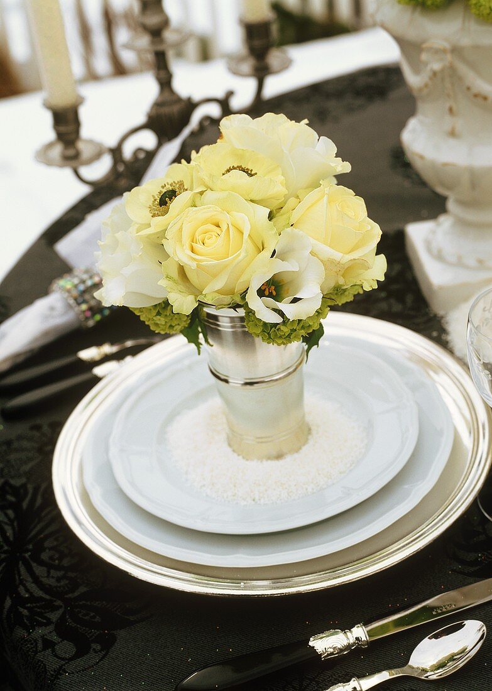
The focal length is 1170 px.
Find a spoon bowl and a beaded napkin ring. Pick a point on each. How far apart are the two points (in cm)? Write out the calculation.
Spoon bowl: pixel (446, 649), depth ~ 72.8 cm
Beaded napkin ring: pixel (82, 295), depth ~ 107.4 cm
Gap across the image ~ 36.2 cm
Depth gap = 107.4 - 72.8 = 34.6 cm
Distance = sqrt(gap across the image**2 + depth gap**2) = sqrt(36.2**2 + 34.6**2) = 50.1 cm
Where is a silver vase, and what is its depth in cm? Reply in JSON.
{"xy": [257, 387], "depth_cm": 82.3}
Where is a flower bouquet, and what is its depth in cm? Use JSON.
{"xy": [247, 265], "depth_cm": 72.8}
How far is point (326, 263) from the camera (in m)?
0.74
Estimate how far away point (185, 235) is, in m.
0.73
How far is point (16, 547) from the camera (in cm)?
84.3
